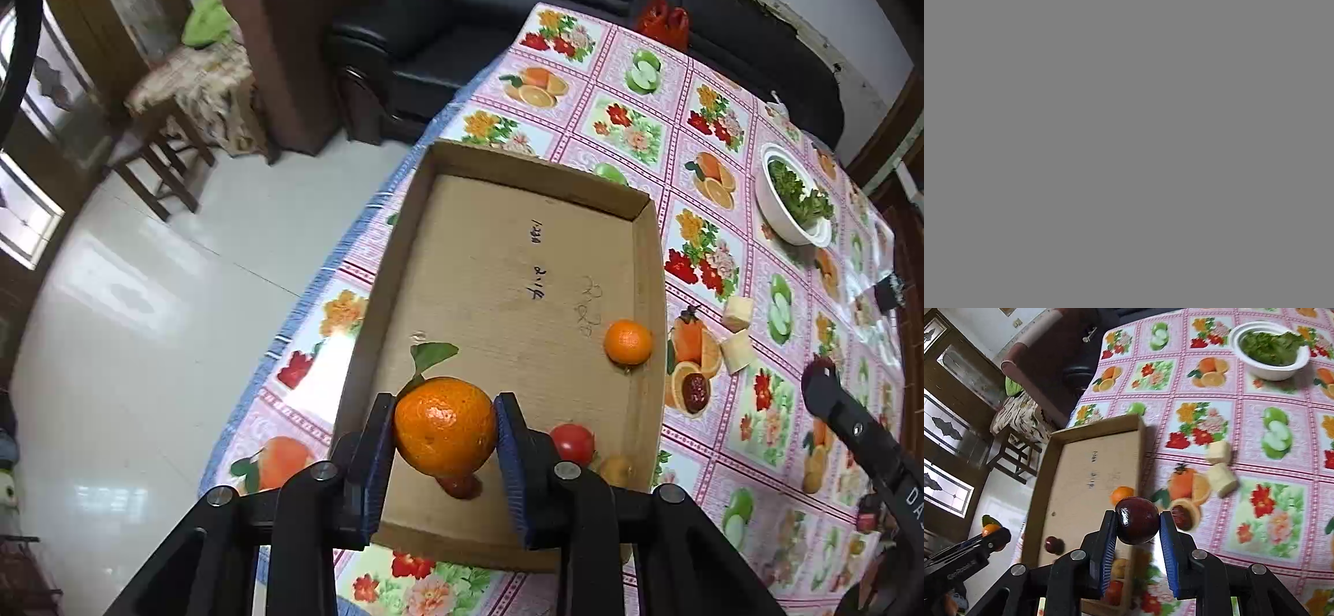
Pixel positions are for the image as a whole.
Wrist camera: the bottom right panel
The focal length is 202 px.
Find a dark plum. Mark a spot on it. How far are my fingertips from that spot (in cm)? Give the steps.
Where the fingertips would meet: at (1138, 520), depth ~ 12.9 cm
Dark plum: at (1137, 524), depth ~ 11.9 cm
Ahead = object depth - fingertip depth = 11.9 - 12.9 = -1.0 cm
Right of the fingertips ~ -0.1 cm
Down from the fingertips ~ 0.0 cm
Total distance = sqrt(ahead**2 + right**2 + down**2) = sqrt((-1.0)**2 + (-0.1)**2 + 0.0**2) = 1.0 cm
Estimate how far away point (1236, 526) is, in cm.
21.5
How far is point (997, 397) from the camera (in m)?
2.524
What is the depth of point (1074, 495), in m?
0.341
